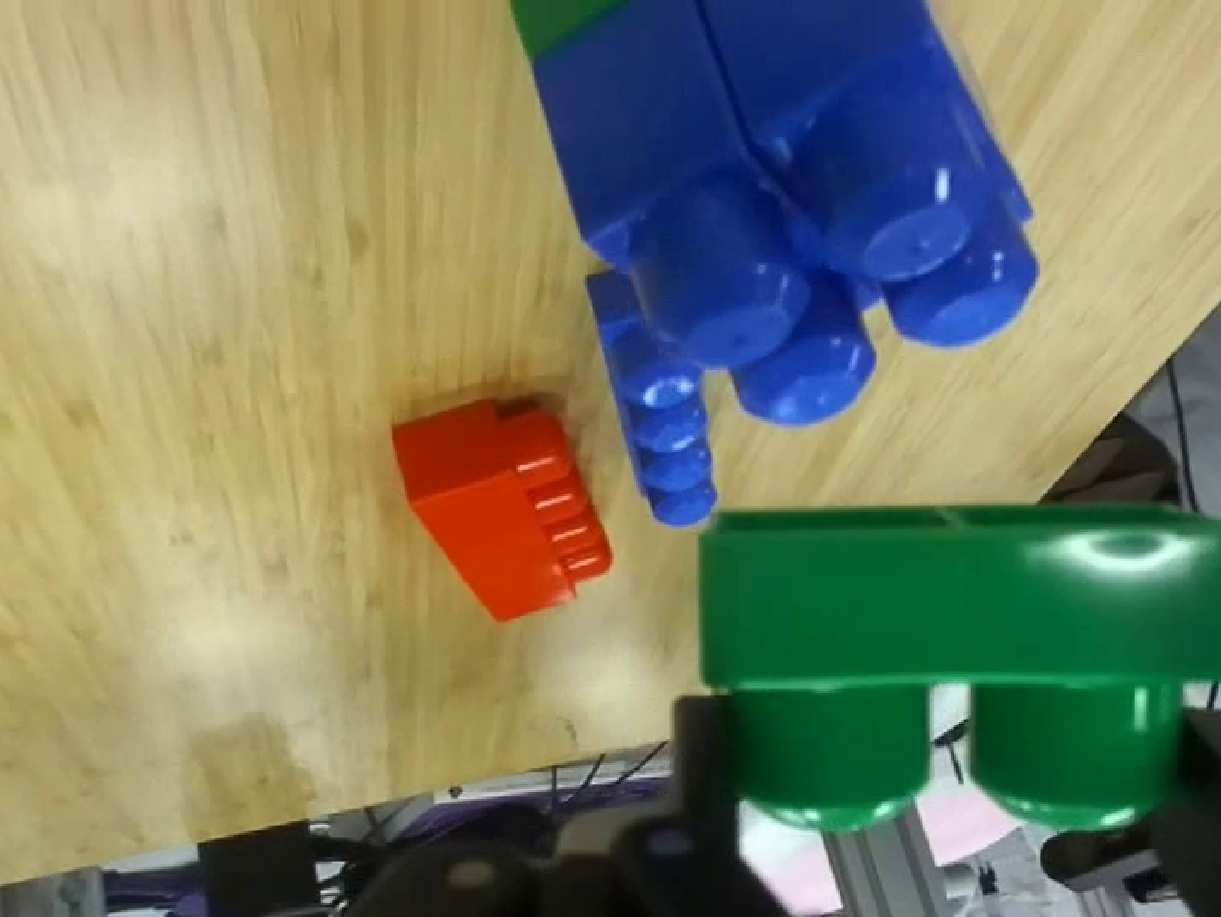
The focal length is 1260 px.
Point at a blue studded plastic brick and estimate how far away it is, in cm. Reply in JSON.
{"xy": [666, 182], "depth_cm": 19.4}
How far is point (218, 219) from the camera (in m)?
0.321
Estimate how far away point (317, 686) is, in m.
0.623
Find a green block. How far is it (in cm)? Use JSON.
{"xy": [1054, 604], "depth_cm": 14.3}
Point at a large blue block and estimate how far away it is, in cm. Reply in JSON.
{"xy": [864, 122], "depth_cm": 18.3}
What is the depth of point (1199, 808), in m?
0.155
